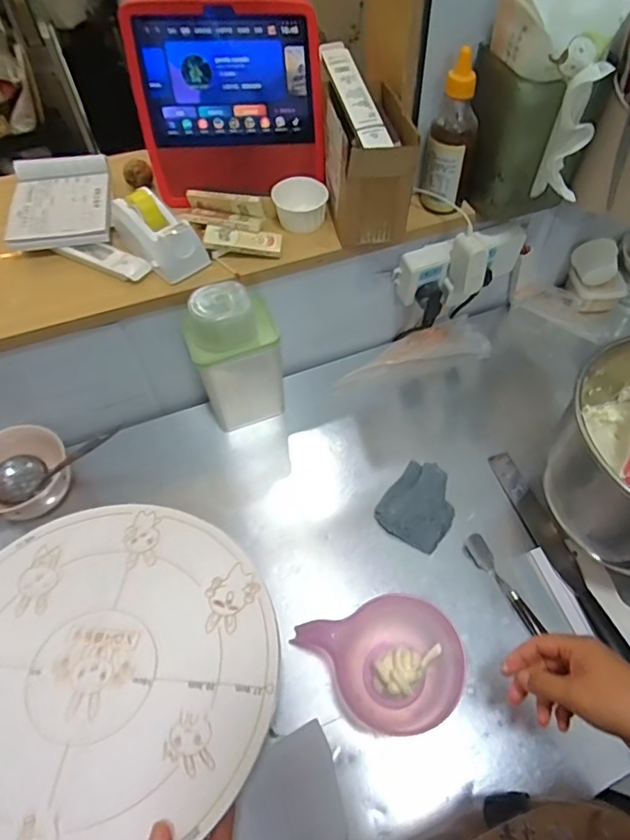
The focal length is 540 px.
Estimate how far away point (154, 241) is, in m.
0.571
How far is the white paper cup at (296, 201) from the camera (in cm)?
64.1
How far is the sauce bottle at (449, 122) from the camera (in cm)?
63.2
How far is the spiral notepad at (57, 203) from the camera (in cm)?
64.2
